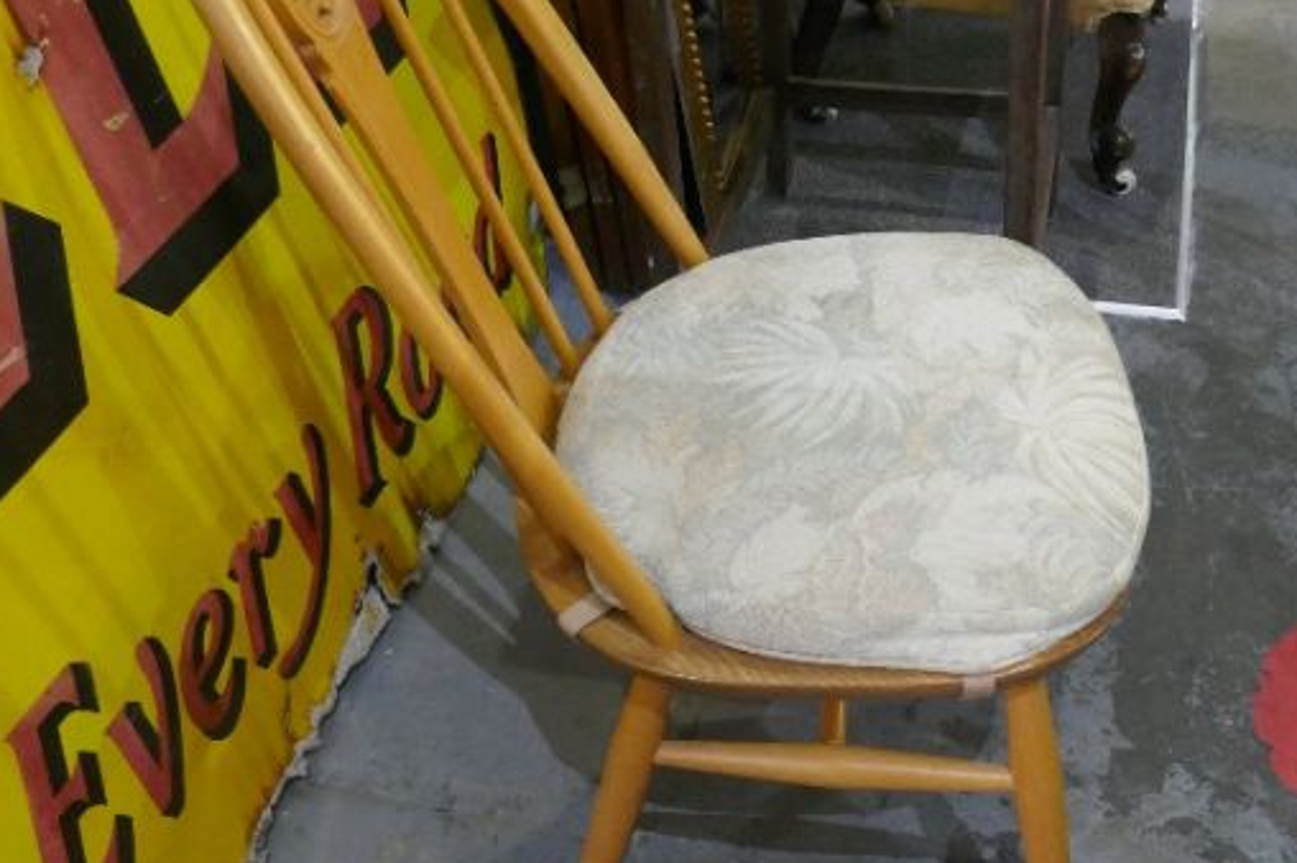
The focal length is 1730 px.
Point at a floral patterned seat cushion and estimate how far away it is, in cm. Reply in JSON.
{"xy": [866, 448], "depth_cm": 108.0}
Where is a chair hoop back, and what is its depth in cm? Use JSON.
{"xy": [333, 8], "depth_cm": 101.7}
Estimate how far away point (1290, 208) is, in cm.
196.7
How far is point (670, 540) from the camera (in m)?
1.05
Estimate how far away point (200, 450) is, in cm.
127.3
